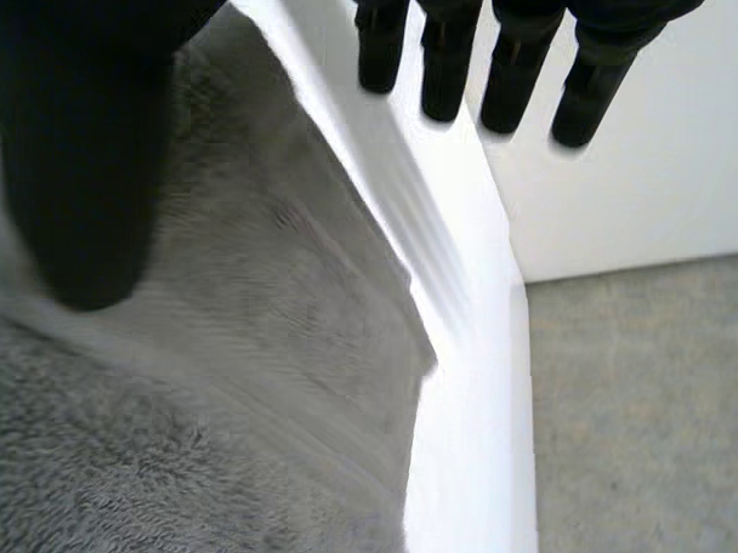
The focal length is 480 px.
Comparing how far point <385, 171> and point <367, 315> are from the camera, the farther is point <385, 171>.
Comparing how far point <404, 324> and point <446, 286> are from the camera, the farther is point <446, 286>.
Comparing how far point <589, 317> and point <423, 534> are from the camera, the farther is point <589, 317>.
In this image, the depth of point <476, 334> is roughly 48.9 centimetres.
